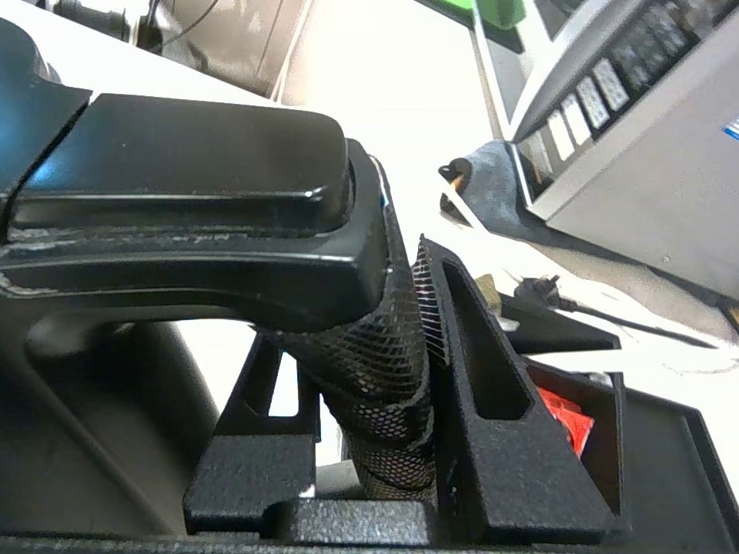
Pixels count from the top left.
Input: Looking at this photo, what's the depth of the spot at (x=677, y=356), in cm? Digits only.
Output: 49.6
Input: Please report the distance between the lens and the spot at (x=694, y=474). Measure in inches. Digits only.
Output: 17.2
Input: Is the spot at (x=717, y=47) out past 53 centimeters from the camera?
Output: No
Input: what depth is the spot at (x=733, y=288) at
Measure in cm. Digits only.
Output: 61.5
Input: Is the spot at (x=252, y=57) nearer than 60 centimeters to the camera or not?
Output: No
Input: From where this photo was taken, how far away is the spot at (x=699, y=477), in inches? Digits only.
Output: 17.2
